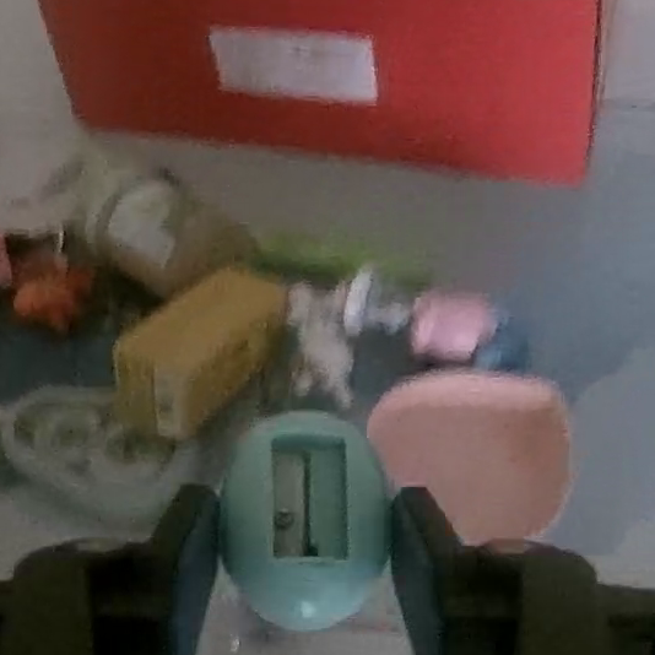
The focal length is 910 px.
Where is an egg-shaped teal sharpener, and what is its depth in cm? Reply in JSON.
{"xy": [306, 536], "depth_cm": 13.6}
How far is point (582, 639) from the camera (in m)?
0.083
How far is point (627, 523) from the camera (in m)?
0.284
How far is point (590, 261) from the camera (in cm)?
37.2
